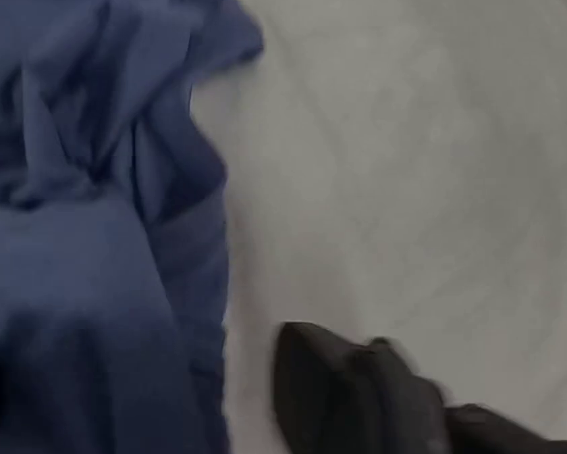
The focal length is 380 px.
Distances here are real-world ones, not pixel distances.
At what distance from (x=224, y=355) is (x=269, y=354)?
0.017m

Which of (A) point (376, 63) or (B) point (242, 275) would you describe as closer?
(B) point (242, 275)

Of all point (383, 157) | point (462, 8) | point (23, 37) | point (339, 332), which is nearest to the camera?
point (339, 332)

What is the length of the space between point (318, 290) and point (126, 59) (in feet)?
0.556

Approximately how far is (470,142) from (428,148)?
0.034m

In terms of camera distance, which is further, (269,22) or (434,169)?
(269,22)

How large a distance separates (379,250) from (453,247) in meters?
0.041

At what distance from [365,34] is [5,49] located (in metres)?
0.252

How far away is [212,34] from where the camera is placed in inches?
8.64

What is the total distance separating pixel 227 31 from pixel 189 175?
0.102 m

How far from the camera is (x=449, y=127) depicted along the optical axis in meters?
0.205

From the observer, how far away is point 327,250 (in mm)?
156

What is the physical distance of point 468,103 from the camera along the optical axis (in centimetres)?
21.9

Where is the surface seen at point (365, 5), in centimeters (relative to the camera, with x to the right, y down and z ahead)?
(6.8, -14.7, 24.0)

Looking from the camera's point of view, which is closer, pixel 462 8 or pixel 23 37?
pixel 23 37

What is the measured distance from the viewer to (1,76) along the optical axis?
0.185m

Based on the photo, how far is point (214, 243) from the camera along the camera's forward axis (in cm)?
17.3

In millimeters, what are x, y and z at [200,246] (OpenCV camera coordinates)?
(-38, 10, 177)

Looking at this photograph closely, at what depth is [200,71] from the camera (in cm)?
20.3

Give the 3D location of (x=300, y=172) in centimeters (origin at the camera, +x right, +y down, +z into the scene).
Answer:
(0.8, -2.3, 16.8)

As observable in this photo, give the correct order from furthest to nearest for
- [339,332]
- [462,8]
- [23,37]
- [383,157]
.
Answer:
1. [462,8]
2. [23,37]
3. [383,157]
4. [339,332]

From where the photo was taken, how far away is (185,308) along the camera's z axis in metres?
0.167

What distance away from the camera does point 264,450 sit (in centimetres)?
11.8
